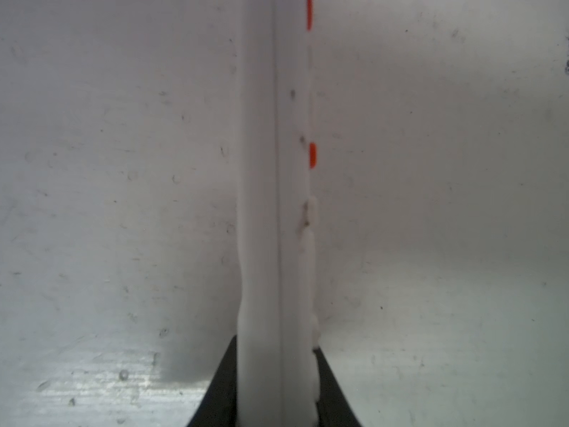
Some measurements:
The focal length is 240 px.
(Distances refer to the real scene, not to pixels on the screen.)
Calculate the distance from the spot at (462,256) to the spot at (133,237).
176 millimeters.

Depth comparison between the spot at (44,263) and the spot at (309,381): which is farther?
The spot at (44,263).

The spot at (157,96) is how far from the spot at (480,91)?
183 millimeters.

Could you tell me how far apart the spot at (409,203) and the spot at (309,381) really are?
108 millimeters.

Is the separation between the spot at (462,256) and the camera under 100 millimeters?
No.

How far back from the lens is the spot at (157,96)?
101 millimeters.

From the camera's point of view, is the spot at (480,91) more than 300 millimeters away?
No.

Give me the range from the camera to the spot at (133,237).
99 millimeters.

